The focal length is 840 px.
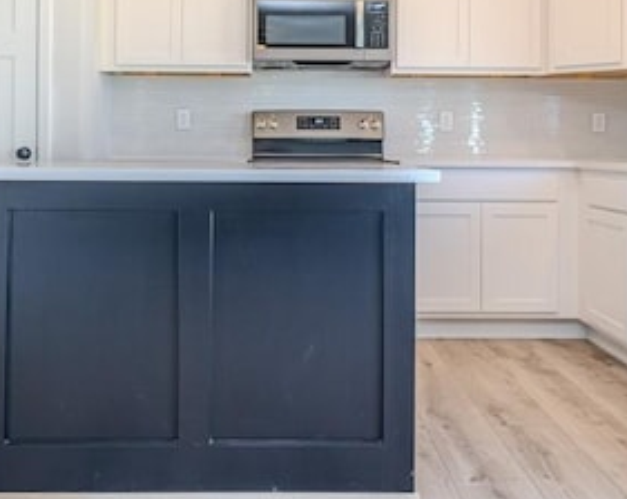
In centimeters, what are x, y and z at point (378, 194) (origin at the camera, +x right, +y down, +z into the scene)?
(18, -15, 230)

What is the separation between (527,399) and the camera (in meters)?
3.25

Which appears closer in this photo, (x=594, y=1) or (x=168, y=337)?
(x=168, y=337)

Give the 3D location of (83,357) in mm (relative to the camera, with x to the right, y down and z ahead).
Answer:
(-598, 274, 2424)

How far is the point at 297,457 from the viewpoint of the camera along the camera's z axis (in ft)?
7.87

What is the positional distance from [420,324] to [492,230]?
630mm

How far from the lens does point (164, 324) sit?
7.86 feet

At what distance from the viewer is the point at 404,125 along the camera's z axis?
477 cm

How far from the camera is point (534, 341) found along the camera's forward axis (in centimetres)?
427

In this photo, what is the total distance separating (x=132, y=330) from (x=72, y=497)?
0.47 meters

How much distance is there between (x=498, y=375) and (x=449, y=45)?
5.99 ft

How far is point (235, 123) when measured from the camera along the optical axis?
4.86m

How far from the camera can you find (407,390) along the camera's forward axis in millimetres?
2342

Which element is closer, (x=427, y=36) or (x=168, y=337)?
(x=168, y=337)

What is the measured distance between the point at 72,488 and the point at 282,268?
804 millimetres

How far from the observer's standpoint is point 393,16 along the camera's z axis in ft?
14.2

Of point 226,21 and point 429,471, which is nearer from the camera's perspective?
point 429,471

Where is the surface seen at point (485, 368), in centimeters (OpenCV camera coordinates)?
(77, 52, 375)

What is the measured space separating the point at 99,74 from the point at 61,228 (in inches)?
95.4

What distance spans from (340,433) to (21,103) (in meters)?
2.63

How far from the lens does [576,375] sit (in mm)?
3601
